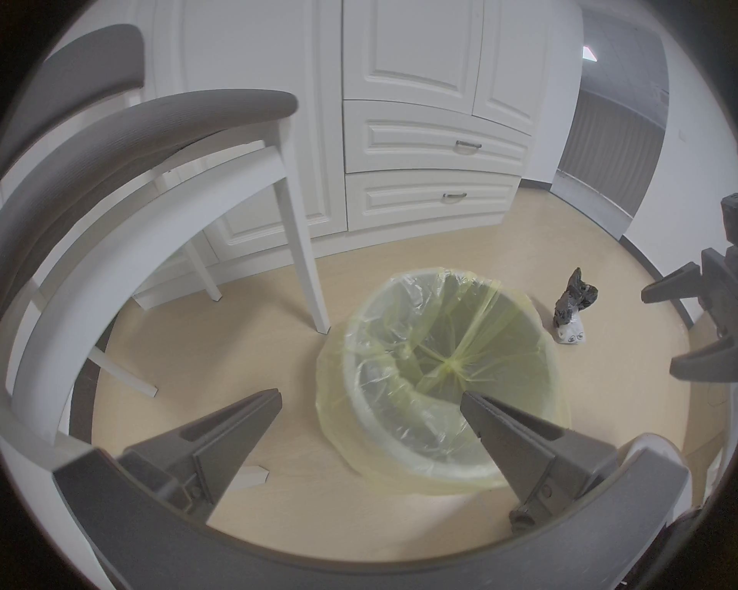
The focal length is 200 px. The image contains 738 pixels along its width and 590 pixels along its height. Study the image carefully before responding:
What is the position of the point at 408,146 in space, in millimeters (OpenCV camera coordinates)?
(108, -409, 461)

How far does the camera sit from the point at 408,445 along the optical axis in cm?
12.7

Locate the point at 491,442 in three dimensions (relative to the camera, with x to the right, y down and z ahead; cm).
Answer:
(4.9, 5.8, 5.9)

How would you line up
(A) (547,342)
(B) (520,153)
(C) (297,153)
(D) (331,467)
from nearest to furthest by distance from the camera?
(A) (547,342)
(D) (331,467)
(C) (297,153)
(B) (520,153)

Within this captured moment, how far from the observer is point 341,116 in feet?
1.19

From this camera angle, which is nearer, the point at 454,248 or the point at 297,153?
the point at 297,153

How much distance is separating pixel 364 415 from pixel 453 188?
73.1cm

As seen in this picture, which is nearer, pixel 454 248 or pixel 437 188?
pixel 437 188

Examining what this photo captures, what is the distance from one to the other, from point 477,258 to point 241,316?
0.79 meters

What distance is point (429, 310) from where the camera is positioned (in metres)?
0.25

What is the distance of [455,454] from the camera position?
0.12m

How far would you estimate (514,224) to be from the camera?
0.89 meters

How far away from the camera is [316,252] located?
0.63m

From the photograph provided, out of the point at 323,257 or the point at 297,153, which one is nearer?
the point at 297,153

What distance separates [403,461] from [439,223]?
769mm

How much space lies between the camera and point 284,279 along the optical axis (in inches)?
22.90

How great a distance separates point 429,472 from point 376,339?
0.13 meters

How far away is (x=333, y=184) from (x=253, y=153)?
373 mm

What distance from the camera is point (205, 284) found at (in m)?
0.47

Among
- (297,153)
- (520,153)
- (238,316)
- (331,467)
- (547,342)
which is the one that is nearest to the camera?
(547,342)

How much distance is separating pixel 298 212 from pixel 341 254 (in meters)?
0.42

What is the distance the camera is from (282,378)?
382 mm

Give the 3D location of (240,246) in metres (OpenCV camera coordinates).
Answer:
(-0.362, -0.141, 0.495)
